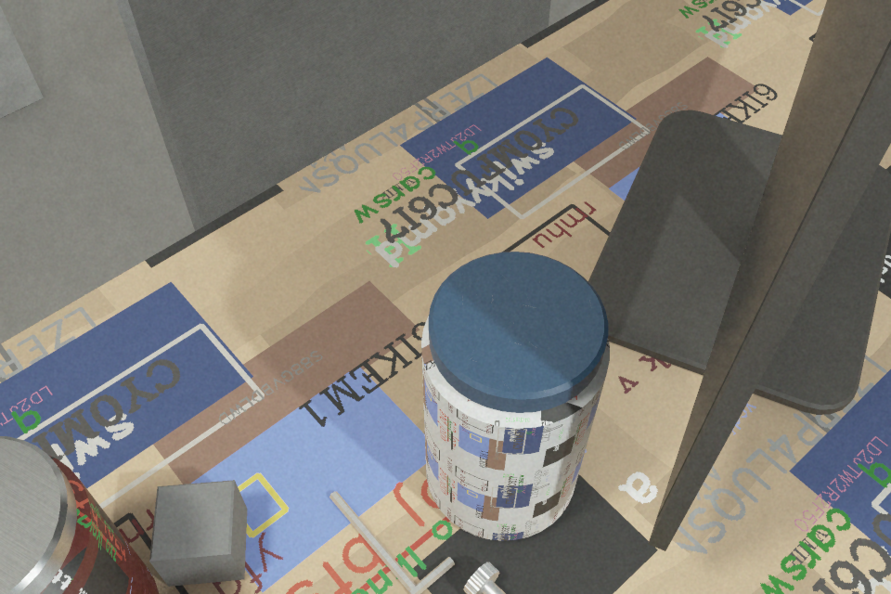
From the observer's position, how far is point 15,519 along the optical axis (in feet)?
1.115

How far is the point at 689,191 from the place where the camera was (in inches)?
24.09

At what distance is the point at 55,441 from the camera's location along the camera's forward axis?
1.671ft

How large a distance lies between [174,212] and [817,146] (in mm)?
1588

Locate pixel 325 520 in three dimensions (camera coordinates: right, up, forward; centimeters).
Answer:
(-6.5, -12.1, 48.1)

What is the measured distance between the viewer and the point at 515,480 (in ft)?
1.342

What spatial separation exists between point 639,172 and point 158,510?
1.262 ft

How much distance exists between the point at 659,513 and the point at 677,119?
359mm

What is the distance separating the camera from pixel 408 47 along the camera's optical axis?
1.656 metres

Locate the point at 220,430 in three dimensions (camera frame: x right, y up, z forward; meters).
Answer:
(-0.130, -0.077, 0.514)

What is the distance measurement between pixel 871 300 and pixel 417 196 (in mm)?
302

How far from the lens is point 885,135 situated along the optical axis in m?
0.193

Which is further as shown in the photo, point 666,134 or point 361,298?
point 666,134

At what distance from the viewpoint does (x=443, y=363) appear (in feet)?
1.202

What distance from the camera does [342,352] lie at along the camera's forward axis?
0.546m

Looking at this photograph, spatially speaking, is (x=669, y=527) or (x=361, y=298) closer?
(x=669, y=527)

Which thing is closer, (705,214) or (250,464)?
(250,464)
